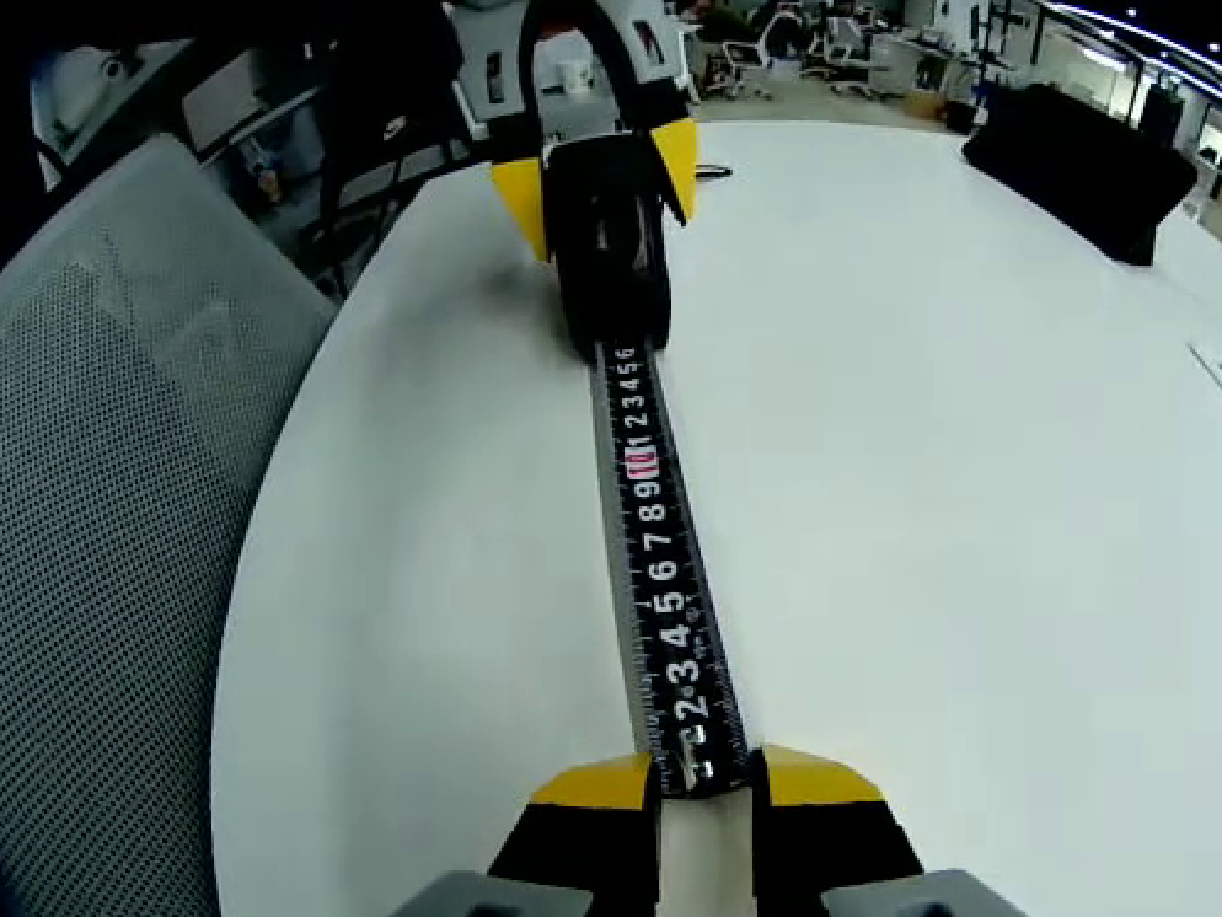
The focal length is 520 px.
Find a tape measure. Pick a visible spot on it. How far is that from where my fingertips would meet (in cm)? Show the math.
Where the fingertips would meet: pixel (706, 749), depth ≈ 12.5 cm
Tape measure: pixel (679, 679), depth ≈ 12.5 cm
Ahead = object depth − fingertip depth = 12.5 − 12.5 = 0.0 cm
Right of the fingertips ≈ -0.7 cm
Down from the fingertips ≈ -2.0 cm
Total distance = √(ahead² + right² + down²) = √(0.0² + (-0.7)² + (-2.0)²) = 2.1 cm
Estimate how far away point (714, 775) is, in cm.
11.0
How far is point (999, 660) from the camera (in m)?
0.135
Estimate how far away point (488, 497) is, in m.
0.177
